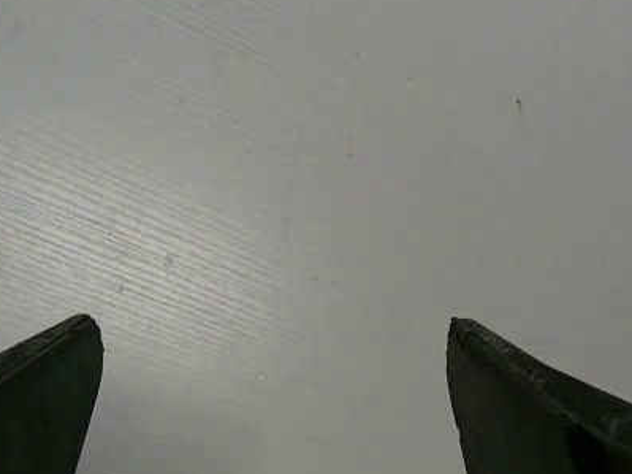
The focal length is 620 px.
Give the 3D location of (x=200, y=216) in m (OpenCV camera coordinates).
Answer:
(-0.057, -0.010, 0.305)

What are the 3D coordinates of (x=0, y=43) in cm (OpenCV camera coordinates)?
(-14.0, -8.6, 27.3)

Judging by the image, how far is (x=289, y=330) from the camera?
319mm

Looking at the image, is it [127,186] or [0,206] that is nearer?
[0,206]

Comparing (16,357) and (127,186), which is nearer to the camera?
(16,357)

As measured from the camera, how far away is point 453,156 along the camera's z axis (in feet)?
1.268

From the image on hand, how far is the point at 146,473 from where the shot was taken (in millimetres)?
275

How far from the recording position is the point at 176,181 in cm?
30.2

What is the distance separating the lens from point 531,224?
410mm

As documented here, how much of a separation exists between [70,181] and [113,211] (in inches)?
0.90

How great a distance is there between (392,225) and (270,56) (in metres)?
0.115

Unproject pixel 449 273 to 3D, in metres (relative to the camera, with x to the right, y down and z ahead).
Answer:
(0.079, 0.022, 0.373)

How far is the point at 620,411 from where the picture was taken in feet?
0.295

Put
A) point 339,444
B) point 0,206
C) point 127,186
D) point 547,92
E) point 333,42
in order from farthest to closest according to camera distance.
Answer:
point 547,92 > point 333,42 > point 339,444 > point 127,186 > point 0,206

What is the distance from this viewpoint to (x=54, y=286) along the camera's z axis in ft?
0.883

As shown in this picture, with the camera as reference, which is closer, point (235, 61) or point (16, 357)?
point (16, 357)

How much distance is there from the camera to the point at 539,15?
44.1 cm

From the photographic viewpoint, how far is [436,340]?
1.186 feet

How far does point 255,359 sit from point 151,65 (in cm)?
15.3

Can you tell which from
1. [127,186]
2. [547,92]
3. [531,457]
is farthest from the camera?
[547,92]

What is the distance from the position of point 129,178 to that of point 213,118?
54 millimetres

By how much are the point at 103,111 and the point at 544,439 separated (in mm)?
255

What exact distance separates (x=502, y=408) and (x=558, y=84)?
1.256ft
